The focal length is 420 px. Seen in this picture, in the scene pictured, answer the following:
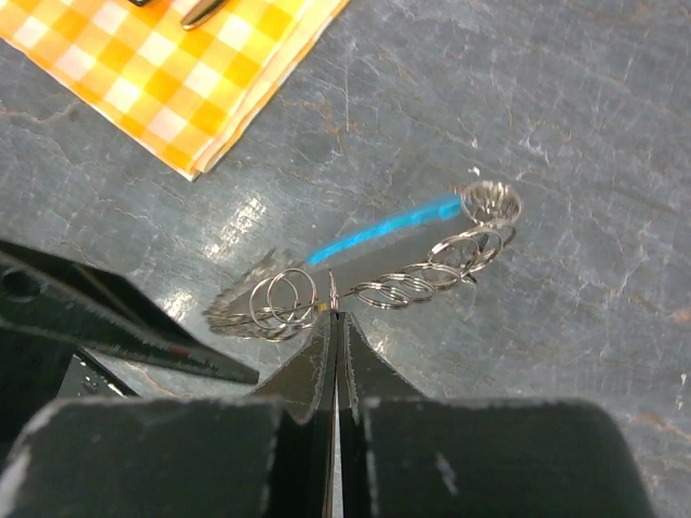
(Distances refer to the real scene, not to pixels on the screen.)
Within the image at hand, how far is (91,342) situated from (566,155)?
0.399 meters

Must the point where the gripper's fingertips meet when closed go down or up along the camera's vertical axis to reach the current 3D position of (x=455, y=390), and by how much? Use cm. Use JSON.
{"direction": "down", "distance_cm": 9.7}

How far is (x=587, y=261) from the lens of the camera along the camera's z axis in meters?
0.382

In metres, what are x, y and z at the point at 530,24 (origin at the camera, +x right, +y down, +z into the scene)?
(0.173, -0.218, 0.385)

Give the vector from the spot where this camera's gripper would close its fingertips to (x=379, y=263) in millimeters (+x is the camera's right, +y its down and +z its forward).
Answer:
(34, -17, 228)

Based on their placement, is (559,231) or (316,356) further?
(559,231)

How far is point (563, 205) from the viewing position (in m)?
0.383

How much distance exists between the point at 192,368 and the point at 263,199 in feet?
0.843

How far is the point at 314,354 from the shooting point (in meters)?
0.101

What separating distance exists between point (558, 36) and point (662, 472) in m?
0.409

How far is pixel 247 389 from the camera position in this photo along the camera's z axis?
0.377 metres

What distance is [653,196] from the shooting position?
38.3cm

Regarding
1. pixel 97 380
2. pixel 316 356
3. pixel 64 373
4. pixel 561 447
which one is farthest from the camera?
pixel 97 380

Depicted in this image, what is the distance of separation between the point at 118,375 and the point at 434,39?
0.420 metres

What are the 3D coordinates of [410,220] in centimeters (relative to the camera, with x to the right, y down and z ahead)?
(6.1, -3.5, 38.1)

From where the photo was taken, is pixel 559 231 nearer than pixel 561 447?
No

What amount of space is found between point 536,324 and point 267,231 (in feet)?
0.844

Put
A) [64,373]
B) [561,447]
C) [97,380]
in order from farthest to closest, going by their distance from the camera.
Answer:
[97,380]
[64,373]
[561,447]

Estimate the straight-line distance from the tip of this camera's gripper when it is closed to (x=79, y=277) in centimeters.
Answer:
9.5

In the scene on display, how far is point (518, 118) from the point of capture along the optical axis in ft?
1.259

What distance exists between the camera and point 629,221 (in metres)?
0.383

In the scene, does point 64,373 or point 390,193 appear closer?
point 64,373

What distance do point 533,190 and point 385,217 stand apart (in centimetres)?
13.7

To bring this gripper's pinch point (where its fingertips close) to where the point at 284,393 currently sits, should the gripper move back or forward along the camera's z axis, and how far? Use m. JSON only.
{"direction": "back", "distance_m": 0.070}

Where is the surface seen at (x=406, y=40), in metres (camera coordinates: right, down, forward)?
(0.058, -0.201, 0.385)

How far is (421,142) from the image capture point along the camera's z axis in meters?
0.383

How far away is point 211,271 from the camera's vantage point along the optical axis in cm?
38.0
